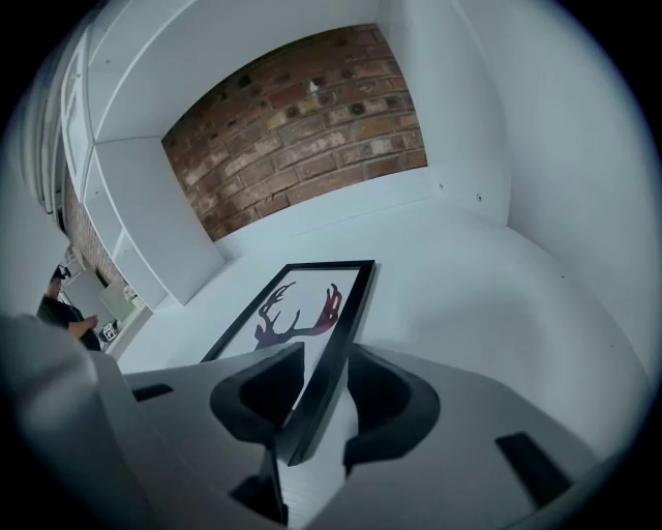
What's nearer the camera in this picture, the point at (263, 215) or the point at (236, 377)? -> point at (236, 377)
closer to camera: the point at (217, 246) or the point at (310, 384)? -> point at (310, 384)
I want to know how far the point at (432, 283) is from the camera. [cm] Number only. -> 14.3
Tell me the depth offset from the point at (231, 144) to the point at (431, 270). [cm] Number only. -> -21.0
